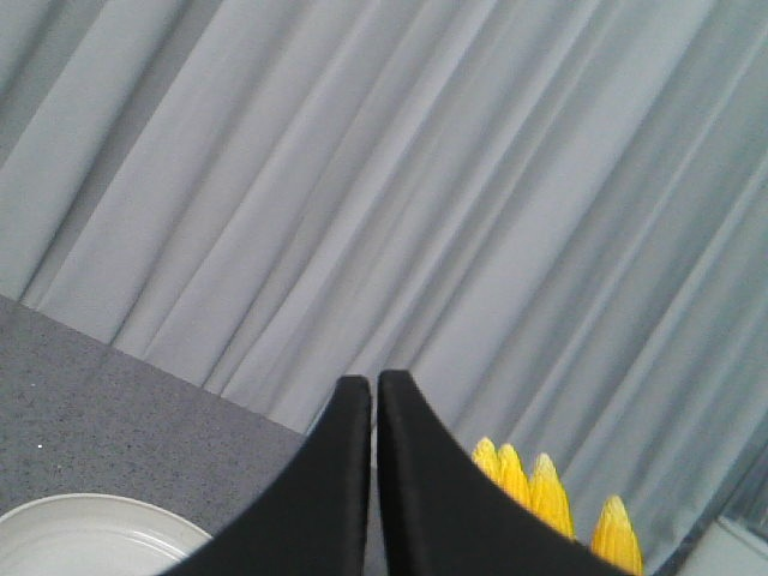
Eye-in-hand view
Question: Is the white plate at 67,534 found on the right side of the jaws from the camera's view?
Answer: No

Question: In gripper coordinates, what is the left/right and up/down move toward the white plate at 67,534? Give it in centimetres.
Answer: left by 20.1, down by 24.9

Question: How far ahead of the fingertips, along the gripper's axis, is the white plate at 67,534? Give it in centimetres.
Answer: 21.1

